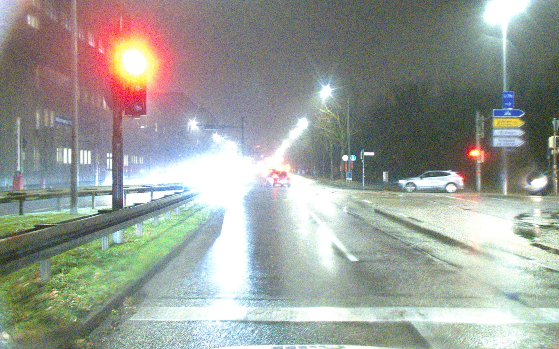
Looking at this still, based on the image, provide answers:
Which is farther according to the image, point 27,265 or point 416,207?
point 416,207

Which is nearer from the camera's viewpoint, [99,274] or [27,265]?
[27,265]

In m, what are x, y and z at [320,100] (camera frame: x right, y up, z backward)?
(4.54, 8.56, -58.94)

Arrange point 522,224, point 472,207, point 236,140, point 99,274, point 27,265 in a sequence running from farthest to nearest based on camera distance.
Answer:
point 236,140 > point 472,207 > point 522,224 > point 99,274 > point 27,265

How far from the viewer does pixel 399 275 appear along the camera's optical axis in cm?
722

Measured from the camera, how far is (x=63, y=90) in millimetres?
56870

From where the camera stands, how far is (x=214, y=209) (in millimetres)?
16054

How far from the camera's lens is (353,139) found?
52.9 meters

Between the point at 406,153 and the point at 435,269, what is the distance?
5882 cm

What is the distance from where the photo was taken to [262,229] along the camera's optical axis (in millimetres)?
12532

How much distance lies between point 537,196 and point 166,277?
78.4 ft

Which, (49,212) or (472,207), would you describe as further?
(472,207)

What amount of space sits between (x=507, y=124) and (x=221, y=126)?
1059 inches

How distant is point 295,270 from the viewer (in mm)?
7514

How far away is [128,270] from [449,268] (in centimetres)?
493

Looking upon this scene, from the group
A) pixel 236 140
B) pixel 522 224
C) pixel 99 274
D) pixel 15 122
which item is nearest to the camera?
pixel 99 274

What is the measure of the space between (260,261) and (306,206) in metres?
11.6

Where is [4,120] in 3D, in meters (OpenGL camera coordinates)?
(-25.07, 4.38, -42.15)

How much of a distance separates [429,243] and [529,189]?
61.3 feet

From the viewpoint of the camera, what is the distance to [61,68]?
53.6m

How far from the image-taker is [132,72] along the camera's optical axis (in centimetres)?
858

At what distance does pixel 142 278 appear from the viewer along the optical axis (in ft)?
20.5

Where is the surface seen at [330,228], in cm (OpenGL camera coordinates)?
(122, -146, -1254)
